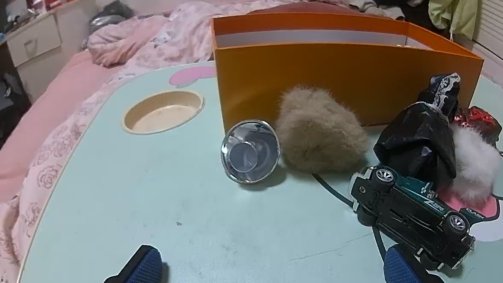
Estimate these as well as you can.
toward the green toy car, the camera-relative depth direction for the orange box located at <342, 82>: closer
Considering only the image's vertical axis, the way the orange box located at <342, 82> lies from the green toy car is up.
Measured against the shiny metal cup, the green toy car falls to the right in the image.
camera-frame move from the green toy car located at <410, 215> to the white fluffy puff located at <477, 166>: 6 cm right, 2 cm up and 2 cm forward
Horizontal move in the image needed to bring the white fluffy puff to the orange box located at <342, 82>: left.
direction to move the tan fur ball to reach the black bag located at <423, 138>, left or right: right
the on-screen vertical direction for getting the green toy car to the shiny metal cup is up
